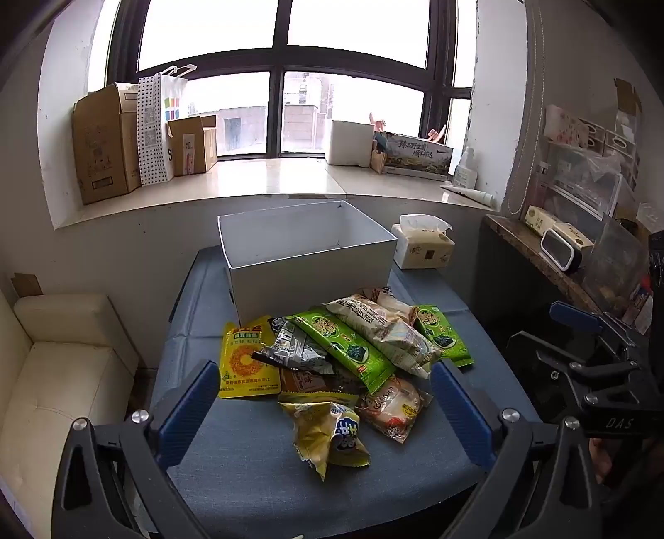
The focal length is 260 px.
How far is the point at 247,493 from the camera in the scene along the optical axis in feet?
0.670

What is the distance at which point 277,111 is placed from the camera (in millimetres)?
872

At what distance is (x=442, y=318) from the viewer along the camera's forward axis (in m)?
0.434

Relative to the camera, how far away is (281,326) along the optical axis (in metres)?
0.361

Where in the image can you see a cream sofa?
[62,373]

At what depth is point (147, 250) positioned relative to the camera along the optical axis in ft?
1.858

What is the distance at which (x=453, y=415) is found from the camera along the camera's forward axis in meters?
0.086

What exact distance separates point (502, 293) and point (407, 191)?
69.3 centimetres

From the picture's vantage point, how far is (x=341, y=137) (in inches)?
32.67

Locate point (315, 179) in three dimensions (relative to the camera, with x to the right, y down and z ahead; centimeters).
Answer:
(-3.6, -31.2, 69.2)

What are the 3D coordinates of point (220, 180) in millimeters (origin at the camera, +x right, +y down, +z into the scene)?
(-322, -324, 674)

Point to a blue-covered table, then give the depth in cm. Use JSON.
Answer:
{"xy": [248, 468], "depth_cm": 23.0}

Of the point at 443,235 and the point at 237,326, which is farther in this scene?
the point at 443,235

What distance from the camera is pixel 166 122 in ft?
1.957

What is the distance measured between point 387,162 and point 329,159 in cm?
22.1

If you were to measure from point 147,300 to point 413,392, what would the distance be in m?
0.771

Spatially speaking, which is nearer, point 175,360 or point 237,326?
point 175,360

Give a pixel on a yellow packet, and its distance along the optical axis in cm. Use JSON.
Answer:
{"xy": [245, 356], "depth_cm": 33.8}

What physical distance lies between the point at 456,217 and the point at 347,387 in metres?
0.624
